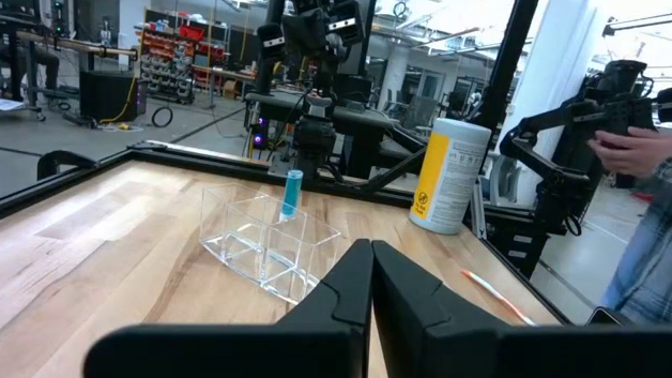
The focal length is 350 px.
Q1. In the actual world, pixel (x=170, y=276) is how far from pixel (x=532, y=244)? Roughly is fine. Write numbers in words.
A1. eighty-four centimetres

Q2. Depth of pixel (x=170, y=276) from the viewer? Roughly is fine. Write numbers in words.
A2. thirty-two centimetres

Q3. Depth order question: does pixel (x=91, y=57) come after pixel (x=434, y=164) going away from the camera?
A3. yes

